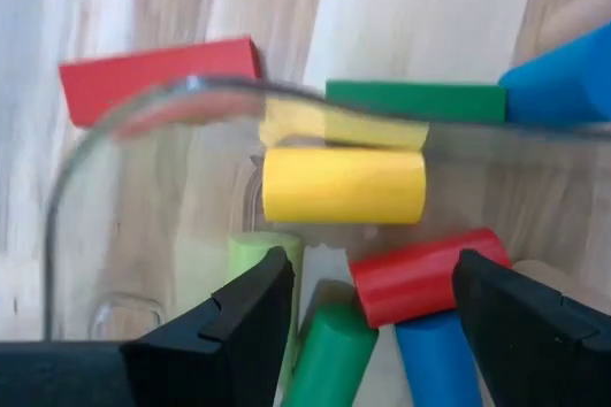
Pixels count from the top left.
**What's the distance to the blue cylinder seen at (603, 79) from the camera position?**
10.5 centimeters

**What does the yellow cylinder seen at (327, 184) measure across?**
2.8 centimeters

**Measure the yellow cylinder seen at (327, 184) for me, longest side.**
5.9 centimeters

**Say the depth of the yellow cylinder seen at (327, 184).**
13.5 centimeters

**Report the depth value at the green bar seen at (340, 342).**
14.3 centimeters

